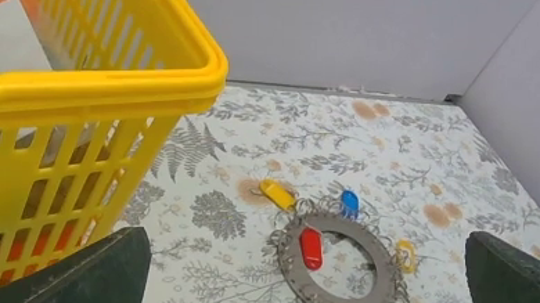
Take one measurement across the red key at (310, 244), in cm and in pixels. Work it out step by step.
Physical span ≈ 4.5 cm
Endpoints: (310, 228), (310, 269)
Apparent span = 269 - 228 = 41 px
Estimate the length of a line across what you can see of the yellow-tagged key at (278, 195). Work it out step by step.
Physical span ≈ 4.3 cm
Endpoints: (262, 182), (292, 206)
Apparent span = sqrt((292 - 262)^2 + (206 - 182)^2) = 38 px
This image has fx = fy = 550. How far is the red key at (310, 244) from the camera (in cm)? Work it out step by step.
Distance from the camera = focal length * physical span / apparent span = 550 * 4.5 / 41 = 60.4 cm
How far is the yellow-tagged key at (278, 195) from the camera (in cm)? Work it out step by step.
Distance from the camera = focal length * physical span / apparent span = 550 * 4.3 / 38 = 62.2 cm
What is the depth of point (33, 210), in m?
0.319
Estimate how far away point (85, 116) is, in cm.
25.7
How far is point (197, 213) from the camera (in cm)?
54.1
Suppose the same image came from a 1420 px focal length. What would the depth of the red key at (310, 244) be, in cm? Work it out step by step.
Distance from the camera = focal length * physical span / apparent span = 1420 * 4.5 / 41 = 155.9 cm
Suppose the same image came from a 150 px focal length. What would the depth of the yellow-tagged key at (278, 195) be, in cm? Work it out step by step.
Distance from the camera = focal length * physical span / apparent span = 150 * 4.3 / 38 = 17.0 cm
